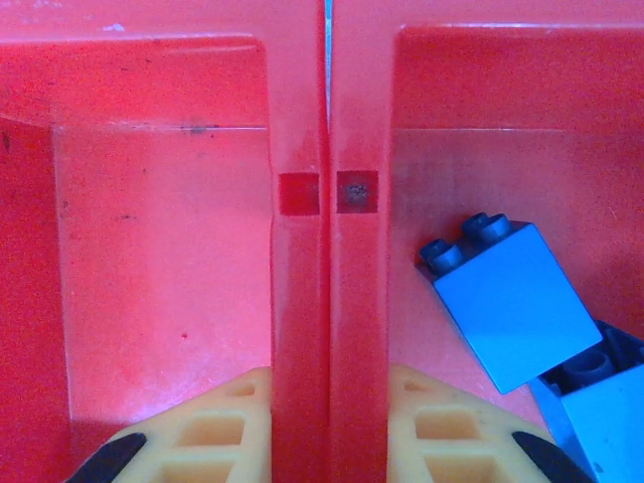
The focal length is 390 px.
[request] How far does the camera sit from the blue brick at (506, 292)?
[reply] 10.8 cm or so.
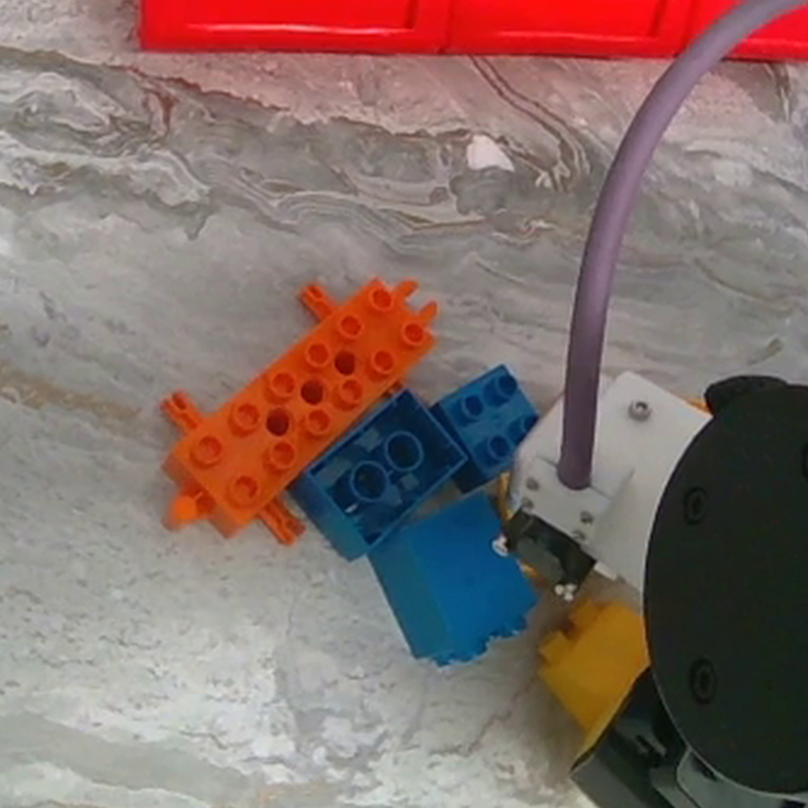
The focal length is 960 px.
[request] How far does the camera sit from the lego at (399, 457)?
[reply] 31.1 cm or so.
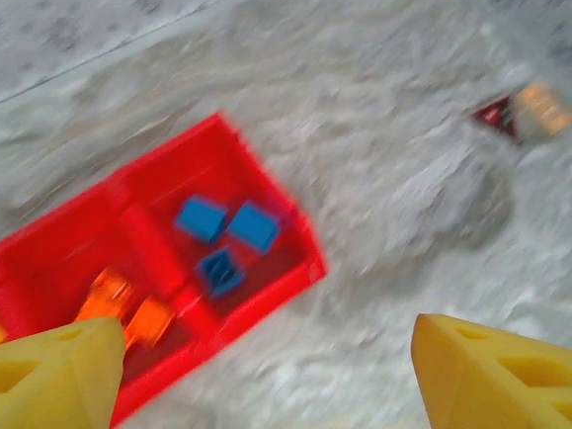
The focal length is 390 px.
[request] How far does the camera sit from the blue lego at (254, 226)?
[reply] 37.3 cm or so.
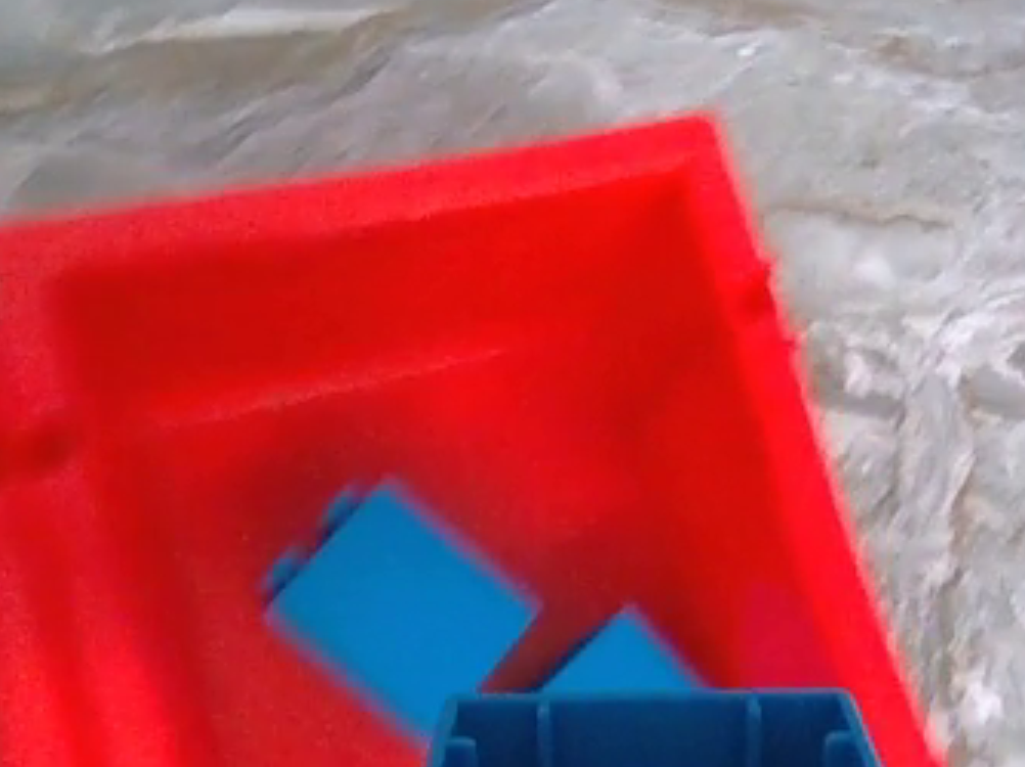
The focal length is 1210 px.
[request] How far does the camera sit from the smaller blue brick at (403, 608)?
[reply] 21.9 cm or so.
